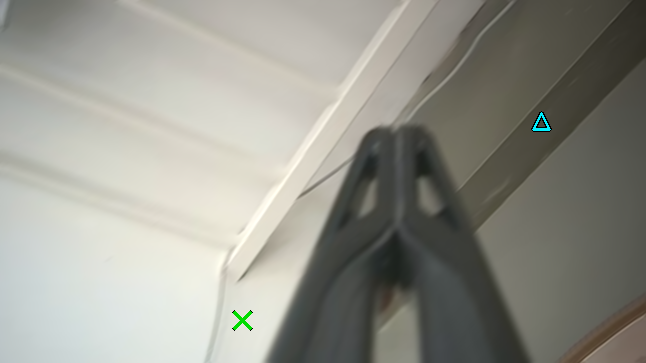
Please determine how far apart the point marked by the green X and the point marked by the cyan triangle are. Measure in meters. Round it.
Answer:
0.71
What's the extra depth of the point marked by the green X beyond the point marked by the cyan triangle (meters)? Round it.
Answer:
0.44
